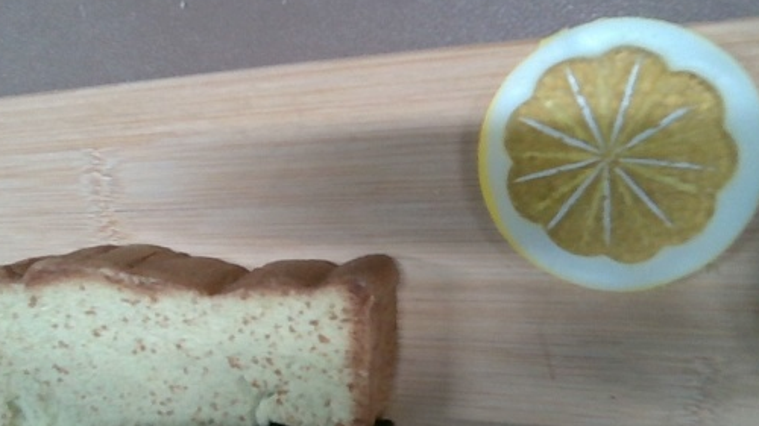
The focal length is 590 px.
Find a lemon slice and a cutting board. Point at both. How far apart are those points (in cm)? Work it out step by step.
Lemon slice: at (626, 143), depth ~ 12.4 cm
Cutting board: at (632, 410), depth ~ 14.0 cm
Gap across the image ~ 6.2 cm
Depth gap = 14.0 - 12.4 = 1.6 cm
Distance = sqrt(gap across the image**2 + depth gap**2) = sqrt(6.2**2 + 1.6**2) = 6.4 cm
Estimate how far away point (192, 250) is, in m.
0.167
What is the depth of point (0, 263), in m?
0.190
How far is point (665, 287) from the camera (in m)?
0.131
